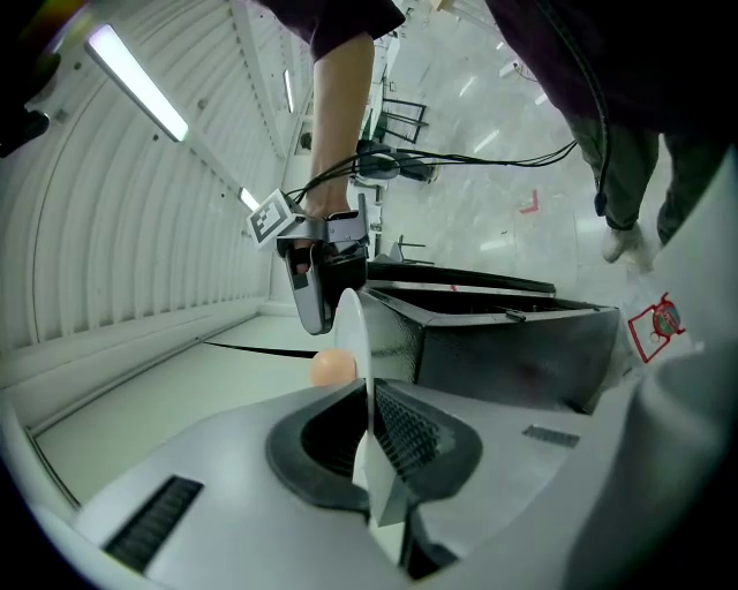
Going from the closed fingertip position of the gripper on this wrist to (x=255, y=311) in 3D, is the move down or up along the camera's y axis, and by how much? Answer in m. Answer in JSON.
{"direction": "down", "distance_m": 0.291}

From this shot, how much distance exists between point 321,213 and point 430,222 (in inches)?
88.08

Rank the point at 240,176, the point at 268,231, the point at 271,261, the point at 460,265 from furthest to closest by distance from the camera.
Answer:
1. the point at 271,261
2. the point at 240,176
3. the point at 460,265
4. the point at 268,231

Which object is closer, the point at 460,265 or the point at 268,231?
the point at 268,231

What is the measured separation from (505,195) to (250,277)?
4.41 meters

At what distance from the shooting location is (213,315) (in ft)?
6.10

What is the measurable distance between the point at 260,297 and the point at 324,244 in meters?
4.38

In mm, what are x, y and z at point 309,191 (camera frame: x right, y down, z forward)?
(-82, -144, 218)

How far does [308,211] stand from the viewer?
225mm

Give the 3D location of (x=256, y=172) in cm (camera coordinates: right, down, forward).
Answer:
(-238.3, -261.9, 291.2)

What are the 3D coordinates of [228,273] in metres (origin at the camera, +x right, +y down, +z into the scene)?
(-2.438, -0.364, 2.584)

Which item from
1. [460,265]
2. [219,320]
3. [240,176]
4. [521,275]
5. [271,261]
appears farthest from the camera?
[271,261]

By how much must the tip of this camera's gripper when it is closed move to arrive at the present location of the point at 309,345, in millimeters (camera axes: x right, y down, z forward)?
(-682, 535, 1810)

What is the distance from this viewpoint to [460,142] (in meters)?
1.43

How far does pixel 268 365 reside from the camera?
4.379 ft

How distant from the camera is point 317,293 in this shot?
203 mm

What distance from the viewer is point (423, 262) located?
2282 mm

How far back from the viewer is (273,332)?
2.23 m

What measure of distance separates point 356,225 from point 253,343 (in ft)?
6.75

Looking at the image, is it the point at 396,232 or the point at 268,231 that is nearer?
the point at 268,231

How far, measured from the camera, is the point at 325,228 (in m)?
0.21

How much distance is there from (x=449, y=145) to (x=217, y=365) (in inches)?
130.90

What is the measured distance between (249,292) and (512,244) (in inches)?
173.96

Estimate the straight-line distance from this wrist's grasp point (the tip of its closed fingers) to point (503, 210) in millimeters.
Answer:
1551

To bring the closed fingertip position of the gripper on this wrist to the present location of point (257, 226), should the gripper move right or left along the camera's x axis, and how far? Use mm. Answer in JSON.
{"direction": "left", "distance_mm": 159}

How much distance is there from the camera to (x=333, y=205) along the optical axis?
0.23 meters

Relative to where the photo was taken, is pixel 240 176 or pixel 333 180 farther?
pixel 240 176
